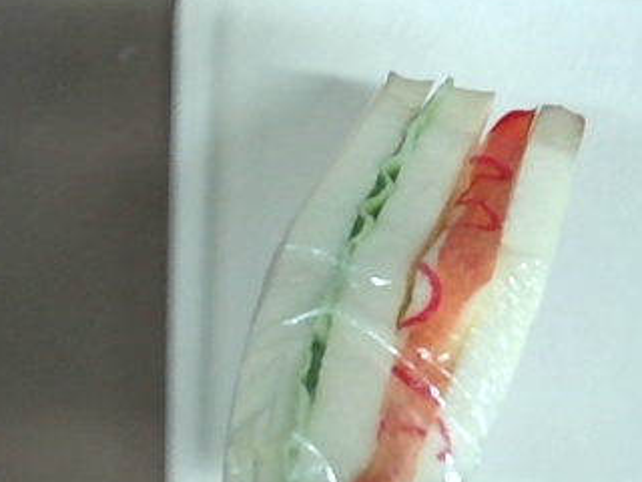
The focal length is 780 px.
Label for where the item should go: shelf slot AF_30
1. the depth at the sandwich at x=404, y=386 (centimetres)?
12.7 centimeters
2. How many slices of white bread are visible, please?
There are three slices of white bread visible.
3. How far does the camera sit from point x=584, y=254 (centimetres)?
27.0 centimeters
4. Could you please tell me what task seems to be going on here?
It seems that a wrapped food item is being picked up from or placed on a white surface, though the photo alone doesn't show which.
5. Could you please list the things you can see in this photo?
I can see a plastic-wrapped sandwich, a white tray-like surface under it, and a grey-brown surface on the left.
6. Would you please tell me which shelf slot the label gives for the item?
The label gives shelf slot AF_30.
